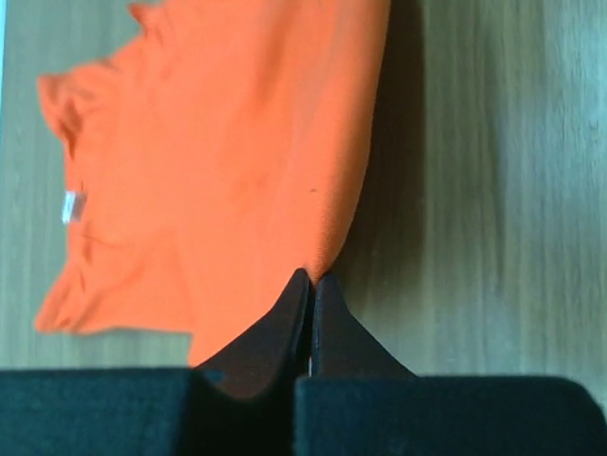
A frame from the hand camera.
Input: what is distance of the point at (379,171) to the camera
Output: Looks like 25.0 centimetres.
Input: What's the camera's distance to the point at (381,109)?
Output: Approximately 25.1 centimetres.
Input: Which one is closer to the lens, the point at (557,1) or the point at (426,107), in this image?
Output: The point at (557,1) is closer.
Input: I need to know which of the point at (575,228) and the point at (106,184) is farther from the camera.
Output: The more distant is the point at (106,184).
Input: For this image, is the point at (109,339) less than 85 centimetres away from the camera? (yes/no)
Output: yes
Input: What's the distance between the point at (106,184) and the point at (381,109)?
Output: The distance is about 25.8 centimetres.
